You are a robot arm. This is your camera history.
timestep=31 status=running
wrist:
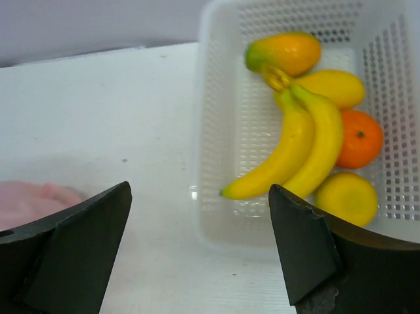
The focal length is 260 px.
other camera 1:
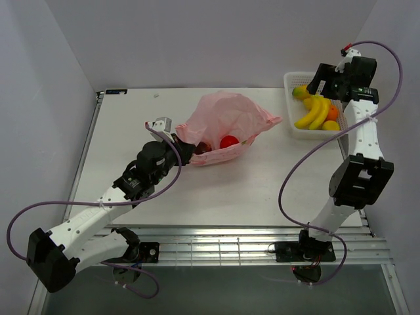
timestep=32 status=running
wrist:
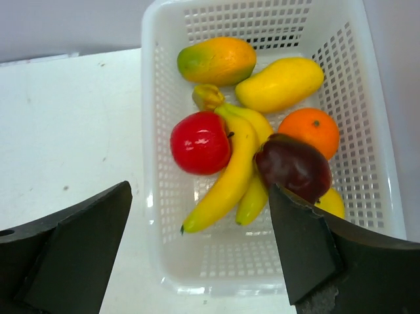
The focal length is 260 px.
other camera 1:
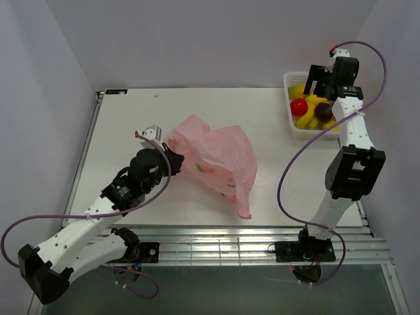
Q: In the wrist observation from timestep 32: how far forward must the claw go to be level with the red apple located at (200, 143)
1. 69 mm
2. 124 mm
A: 2
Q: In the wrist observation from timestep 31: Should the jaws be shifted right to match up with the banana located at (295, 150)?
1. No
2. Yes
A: 2
